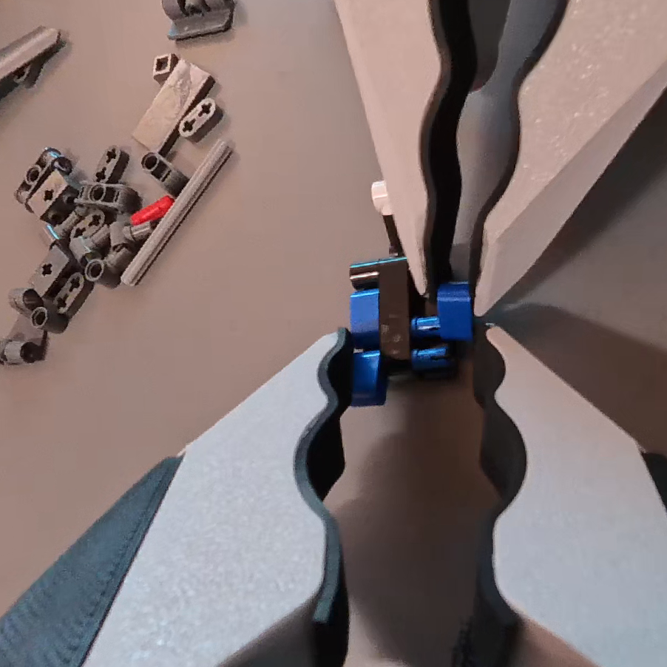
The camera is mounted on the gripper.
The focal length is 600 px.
Q: What's the range from the camera to the spot at pixel (402, 161)? Measure in centimeters. Reply in plain English.
A: As far as I can tell, the spot at pixel (402, 161) is 12 cm from the camera.
Q: Between the spot at pixel (117, 181) and the spot at pixel (466, 552), what's closest to the camera? Reply in plain English.
A: Of the spot at pixel (117, 181) and the spot at pixel (466, 552), the lower depth value goes to the spot at pixel (466, 552).
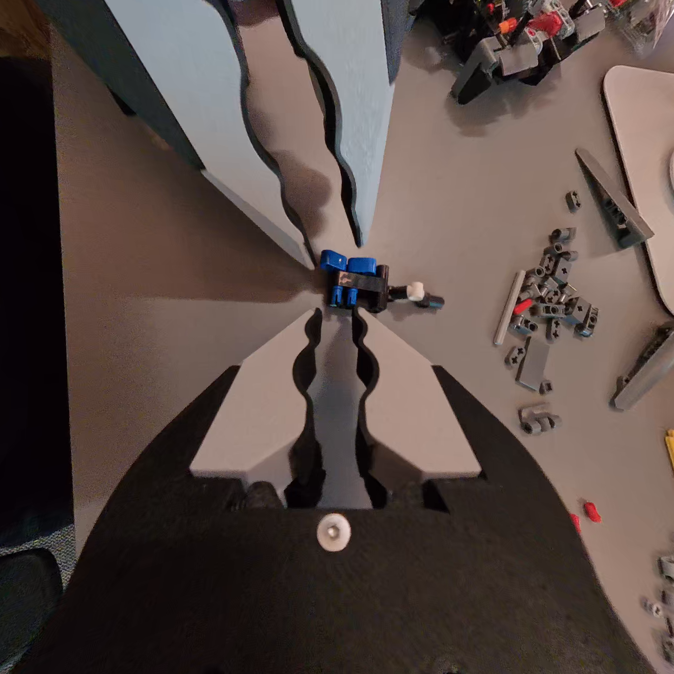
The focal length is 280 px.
Q: What's the range from the camera to the spot at pixel (365, 195)? Measure in centimeters. Reply in plain English.
A: As far as I can tell, the spot at pixel (365, 195) is 12 cm from the camera.
Q: Between the assembly at (359, 282) and the part-built model at (529, 44), what's closest to the camera? Reply in plain English.
A: Of the assembly at (359, 282) and the part-built model at (529, 44), the lower depth value goes to the assembly.
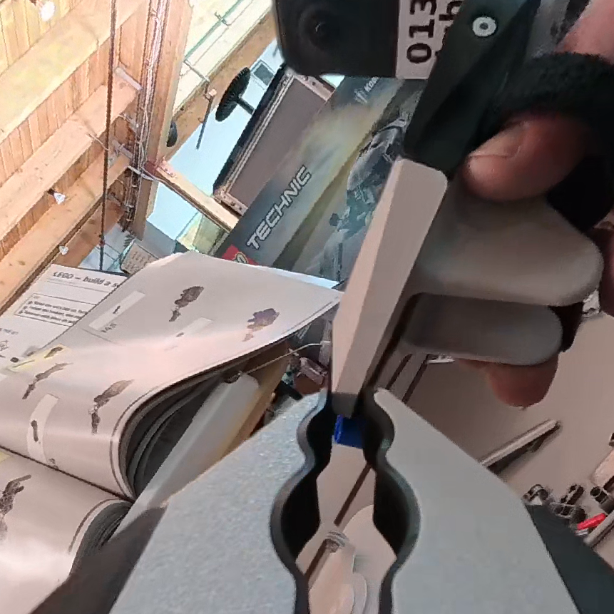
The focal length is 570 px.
Q: What's the range from the camera to the open instruction booklet at (76, 407)? Measure in centimeters. Reply in plain English.
A: As far as I can tell, the open instruction booklet at (76, 407) is 37 cm from the camera.
Q: Between the spot at pixel (510, 587) and the spot at pixel (487, 353), what's closest to the camera? Reply in plain English.
A: Of the spot at pixel (510, 587) and the spot at pixel (487, 353), the lower depth value goes to the spot at pixel (510, 587).
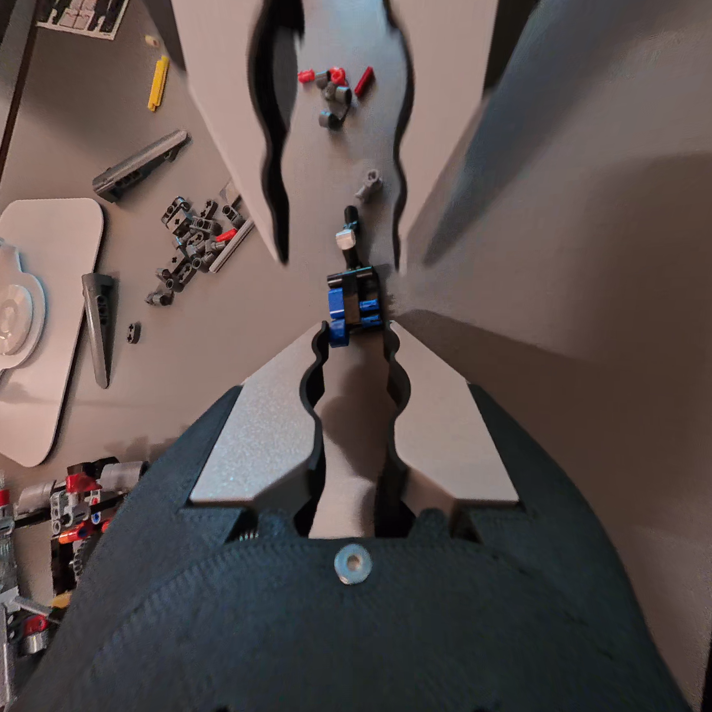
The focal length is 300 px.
Q: What's the range from the camera to the grey table at (239, 339)? Measure in centimeters. Reply in plain English.
A: As far as I can tell, the grey table at (239, 339) is 19 cm from the camera.
Q: Between the spot at pixel (103, 216) and the small blue-and-black plastic brick assembly at (352, 304), what's closest to the camera? Reply in plain English.
A: Of the spot at pixel (103, 216) and the small blue-and-black plastic brick assembly at (352, 304), the lower depth value goes to the small blue-and-black plastic brick assembly at (352, 304).
